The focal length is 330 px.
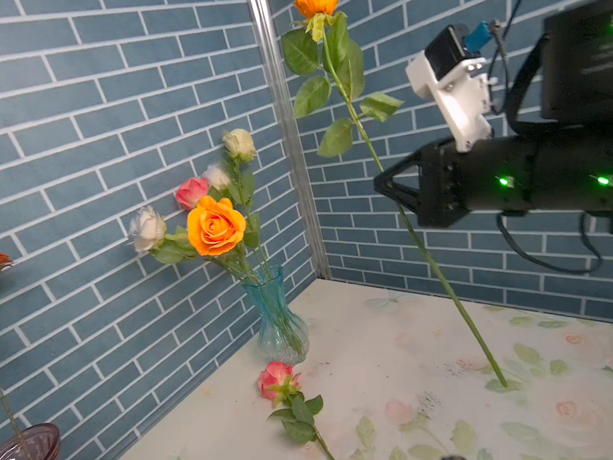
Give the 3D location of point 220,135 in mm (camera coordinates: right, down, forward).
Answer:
(-201, -199, 780)

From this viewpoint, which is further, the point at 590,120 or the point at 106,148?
the point at 106,148

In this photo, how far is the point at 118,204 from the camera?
59.0 cm

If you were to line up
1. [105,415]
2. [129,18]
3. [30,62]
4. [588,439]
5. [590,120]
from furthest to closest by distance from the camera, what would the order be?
[129,18], [105,415], [30,62], [588,439], [590,120]

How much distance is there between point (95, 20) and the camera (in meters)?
0.575

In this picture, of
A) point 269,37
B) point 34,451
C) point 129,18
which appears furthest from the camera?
point 269,37

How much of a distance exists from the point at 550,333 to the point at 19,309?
876 mm

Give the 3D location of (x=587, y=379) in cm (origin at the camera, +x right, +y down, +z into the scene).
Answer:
(41.3, 20.8, 51.0)

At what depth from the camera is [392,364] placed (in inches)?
24.18

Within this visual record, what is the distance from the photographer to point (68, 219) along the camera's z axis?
52.5cm

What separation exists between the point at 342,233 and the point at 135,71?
585mm

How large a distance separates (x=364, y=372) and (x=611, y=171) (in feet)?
1.545

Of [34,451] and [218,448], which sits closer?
[34,451]

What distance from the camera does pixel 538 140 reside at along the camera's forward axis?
274 millimetres

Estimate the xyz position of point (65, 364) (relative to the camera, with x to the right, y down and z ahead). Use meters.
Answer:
(-0.410, 0.212, 0.511)

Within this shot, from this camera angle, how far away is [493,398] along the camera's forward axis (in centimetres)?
51.1

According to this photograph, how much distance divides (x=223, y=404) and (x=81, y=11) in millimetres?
684

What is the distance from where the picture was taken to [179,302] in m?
0.683

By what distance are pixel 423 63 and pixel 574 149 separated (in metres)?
0.132

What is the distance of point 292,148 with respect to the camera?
36.41 inches

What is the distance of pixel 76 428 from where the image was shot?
0.519 metres

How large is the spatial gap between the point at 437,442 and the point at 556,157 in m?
0.388

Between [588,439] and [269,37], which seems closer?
[588,439]
